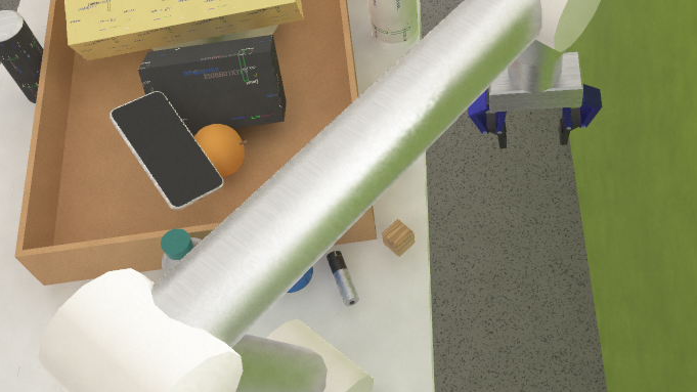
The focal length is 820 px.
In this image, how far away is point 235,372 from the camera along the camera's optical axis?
0.498m

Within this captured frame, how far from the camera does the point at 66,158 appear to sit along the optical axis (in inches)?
42.62

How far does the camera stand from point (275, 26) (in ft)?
3.732

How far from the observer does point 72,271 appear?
0.968 meters

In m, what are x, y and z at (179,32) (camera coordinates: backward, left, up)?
(-1.073, 0.219, 0.213)

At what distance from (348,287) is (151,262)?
0.235 meters

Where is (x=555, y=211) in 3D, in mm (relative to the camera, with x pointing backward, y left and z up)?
(-1688, -432, -32)

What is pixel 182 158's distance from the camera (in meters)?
0.971

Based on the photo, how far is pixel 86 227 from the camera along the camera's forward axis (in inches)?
40.27

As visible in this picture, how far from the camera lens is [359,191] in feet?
1.777

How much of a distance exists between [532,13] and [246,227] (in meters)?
0.284

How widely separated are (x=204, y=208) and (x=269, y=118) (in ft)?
0.455

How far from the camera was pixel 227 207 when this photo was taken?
39.96 inches

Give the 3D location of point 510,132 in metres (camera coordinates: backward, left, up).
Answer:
(-1.804, -0.361, 0.142)

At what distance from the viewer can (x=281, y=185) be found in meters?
0.529

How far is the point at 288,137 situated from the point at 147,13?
0.239 m
